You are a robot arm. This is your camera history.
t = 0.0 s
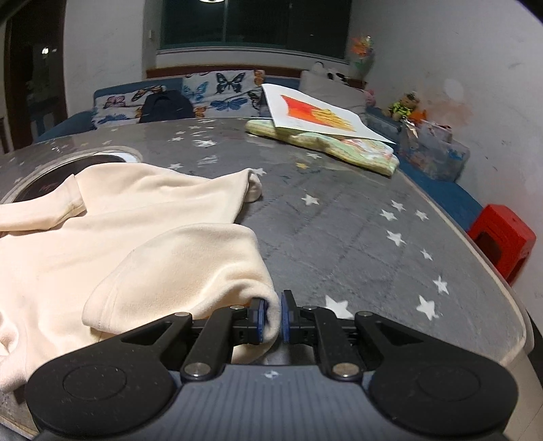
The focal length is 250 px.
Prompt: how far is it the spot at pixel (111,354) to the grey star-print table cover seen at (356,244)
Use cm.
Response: 23 cm

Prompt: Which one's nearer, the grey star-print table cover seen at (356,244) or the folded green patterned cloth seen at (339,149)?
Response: The grey star-print table cover

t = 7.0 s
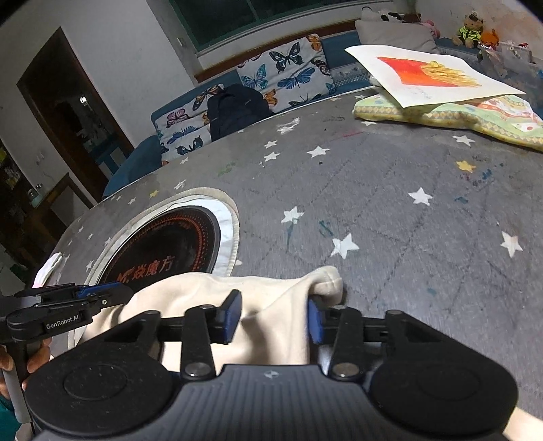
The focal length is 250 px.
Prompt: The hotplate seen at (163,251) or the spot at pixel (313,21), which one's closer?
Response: The hotplate seen at (163,251)

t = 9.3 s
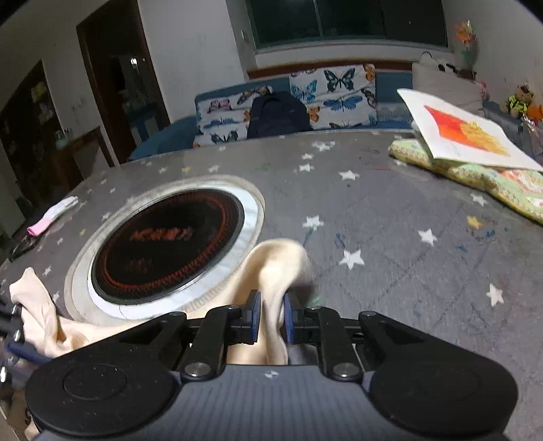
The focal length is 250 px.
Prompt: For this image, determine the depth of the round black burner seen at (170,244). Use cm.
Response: 30 cm

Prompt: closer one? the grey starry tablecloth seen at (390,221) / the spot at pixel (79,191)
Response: The grey starry tablecloth seen at (390,221)

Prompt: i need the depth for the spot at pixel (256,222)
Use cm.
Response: 30 cm

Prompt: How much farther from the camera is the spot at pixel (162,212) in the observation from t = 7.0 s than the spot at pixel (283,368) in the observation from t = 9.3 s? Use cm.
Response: 32 cm

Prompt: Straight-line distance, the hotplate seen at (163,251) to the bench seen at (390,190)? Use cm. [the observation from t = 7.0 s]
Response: 27 cm

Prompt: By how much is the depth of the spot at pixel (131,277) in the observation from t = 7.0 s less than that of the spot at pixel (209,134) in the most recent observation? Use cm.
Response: 133 cm

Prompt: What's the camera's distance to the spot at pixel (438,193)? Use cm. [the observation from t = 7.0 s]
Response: 19 cm

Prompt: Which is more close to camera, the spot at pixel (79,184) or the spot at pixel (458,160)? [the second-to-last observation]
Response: The spot at pixel (458,160)

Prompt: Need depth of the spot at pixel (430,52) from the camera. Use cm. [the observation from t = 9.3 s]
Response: 157 cm

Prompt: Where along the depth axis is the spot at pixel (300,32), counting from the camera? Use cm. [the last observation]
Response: 188 cm

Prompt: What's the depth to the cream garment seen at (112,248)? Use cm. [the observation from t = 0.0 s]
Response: 19 cm

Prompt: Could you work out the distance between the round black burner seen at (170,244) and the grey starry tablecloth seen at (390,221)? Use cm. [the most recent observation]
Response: 26 cm

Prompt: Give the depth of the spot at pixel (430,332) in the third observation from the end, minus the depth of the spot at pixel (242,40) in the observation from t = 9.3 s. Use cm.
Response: -148 cm

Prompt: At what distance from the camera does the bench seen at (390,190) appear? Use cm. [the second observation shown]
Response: 21 cm

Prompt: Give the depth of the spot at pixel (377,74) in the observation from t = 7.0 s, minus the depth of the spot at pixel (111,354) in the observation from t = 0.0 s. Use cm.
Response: 23 cm

